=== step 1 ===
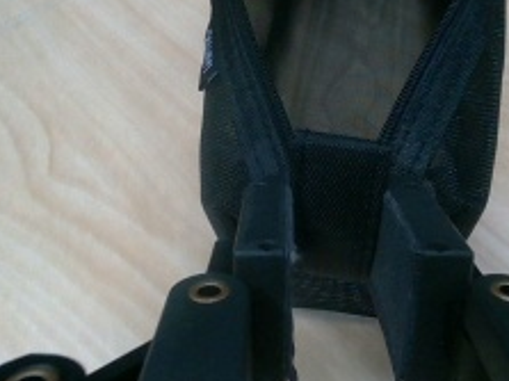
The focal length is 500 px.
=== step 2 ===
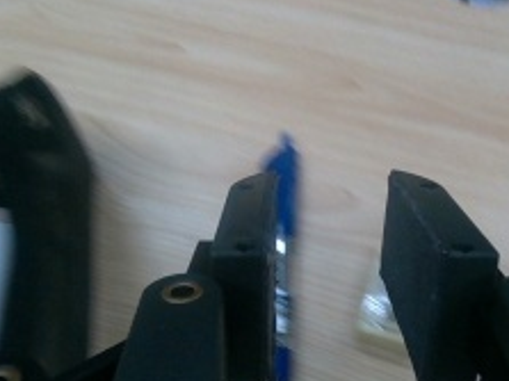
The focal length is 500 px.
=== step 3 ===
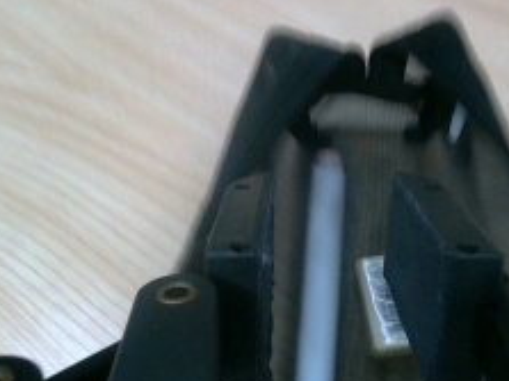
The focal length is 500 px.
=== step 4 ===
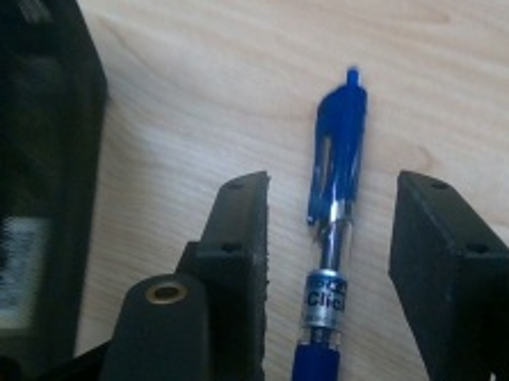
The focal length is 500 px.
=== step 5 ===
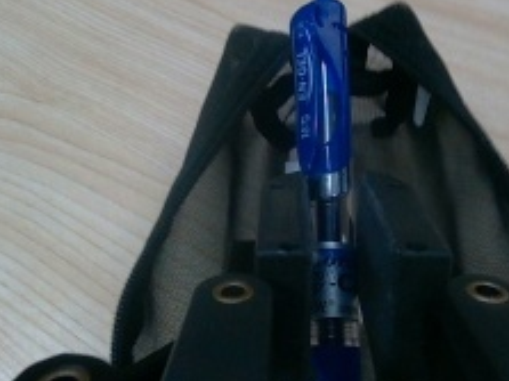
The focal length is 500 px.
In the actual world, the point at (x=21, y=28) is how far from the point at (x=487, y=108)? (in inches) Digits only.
9.6

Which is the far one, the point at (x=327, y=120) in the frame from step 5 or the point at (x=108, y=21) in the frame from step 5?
point at (x=108, y=21) in the frame from step 5

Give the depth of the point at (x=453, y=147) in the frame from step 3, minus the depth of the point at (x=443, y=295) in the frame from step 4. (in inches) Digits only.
4.7

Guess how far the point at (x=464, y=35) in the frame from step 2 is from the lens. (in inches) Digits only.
10.0

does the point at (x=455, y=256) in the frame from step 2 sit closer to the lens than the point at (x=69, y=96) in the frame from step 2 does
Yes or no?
yes

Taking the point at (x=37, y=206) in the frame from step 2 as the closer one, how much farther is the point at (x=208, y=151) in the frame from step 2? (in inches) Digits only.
3.3

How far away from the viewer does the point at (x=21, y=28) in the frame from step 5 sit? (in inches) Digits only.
11.0

